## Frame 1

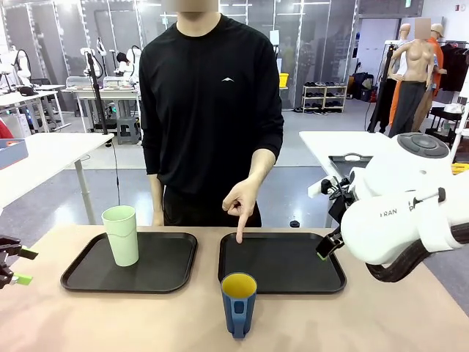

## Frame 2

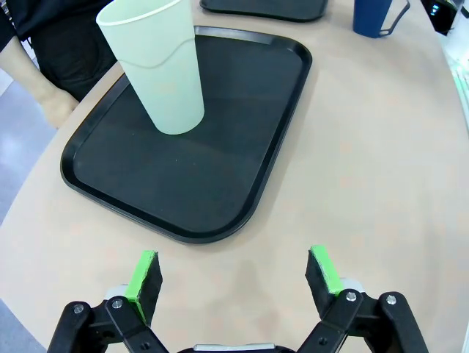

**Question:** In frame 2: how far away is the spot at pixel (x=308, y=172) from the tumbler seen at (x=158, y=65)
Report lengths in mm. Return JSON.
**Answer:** {"estimate_mm": 184}

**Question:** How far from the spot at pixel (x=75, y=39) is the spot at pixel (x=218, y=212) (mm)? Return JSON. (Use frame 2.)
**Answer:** {"estimate_mm": 456}

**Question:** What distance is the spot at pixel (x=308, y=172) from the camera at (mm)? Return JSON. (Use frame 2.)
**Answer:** {"estimate_mm": 277}

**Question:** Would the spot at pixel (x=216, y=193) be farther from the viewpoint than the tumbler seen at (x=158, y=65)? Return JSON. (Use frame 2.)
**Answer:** {"estimate": true}

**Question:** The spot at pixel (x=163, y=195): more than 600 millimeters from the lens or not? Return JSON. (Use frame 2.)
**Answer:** {"estimate": false}

